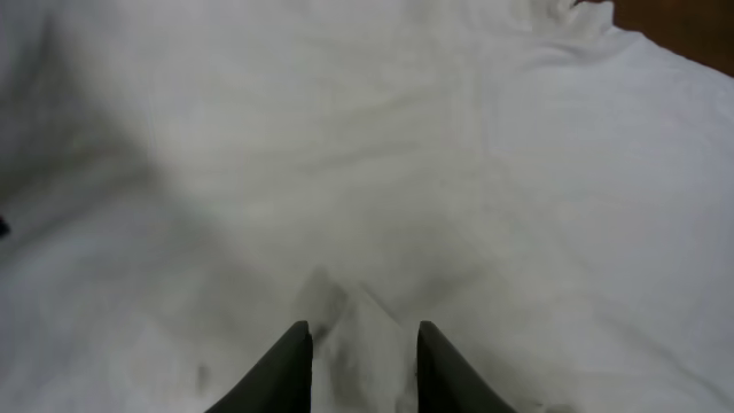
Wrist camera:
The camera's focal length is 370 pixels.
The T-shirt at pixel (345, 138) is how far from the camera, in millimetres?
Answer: 155 millimetres
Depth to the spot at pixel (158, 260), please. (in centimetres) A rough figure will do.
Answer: 12 centimetres
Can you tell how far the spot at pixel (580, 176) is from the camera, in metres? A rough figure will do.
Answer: 0.20 metres
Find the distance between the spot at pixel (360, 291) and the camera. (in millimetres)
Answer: 147 millimetres
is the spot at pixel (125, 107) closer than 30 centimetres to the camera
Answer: Yes
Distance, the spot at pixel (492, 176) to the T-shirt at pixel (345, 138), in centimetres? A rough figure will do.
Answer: 8 centimetres
